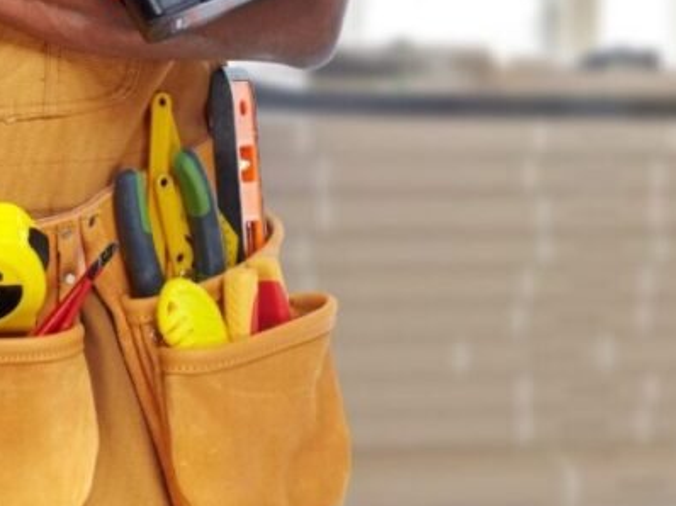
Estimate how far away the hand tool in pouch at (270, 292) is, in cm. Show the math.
Opposite edges: (258, 252), (257, 332)
Actual span across the line of sight ≈ 4.4 cm
Apparent span = √((258 − 257)² + (332 − 252)²) = 80 px
Focal length ≈ 1780 px
Depth = focal length × actual span / apparent span = 1780 × 4.4 / 80 = 97.9 cm
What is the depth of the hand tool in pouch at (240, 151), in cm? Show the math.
Opposite edges: (225, 68), (241, 258)
Actual span across the line of sight ≈ 10.8 cm
Apparent span = √((241 − 225)² + (258 − 68)²) = 191 px
Depth = focal length × actual span / apparent span = 1780 × 10.8 / 191 = 100.6 cm
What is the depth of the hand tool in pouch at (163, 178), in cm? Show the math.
Opposite edges: (159, 93), (175, 277)
Actual span across the line of sight ≈ 10.2 cm
Apparent span = √((175 − 159)² + (277 − 93)²) = 185 px
Depth = focal length × actual span / apparent span = 1780 × 10.2 / 185 = 98.1 cm
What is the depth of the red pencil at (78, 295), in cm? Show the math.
Opposite edges: (116, 243), (39, 336)
Actual span across the line of sight ≈ 6.2 cm
Apparent span = √((116 − 39)² + (336 − 243)²) = 121 px
Depth = focal length × actual span / apparent span = 1780 × 6.2 / 121 = 91.2 cm
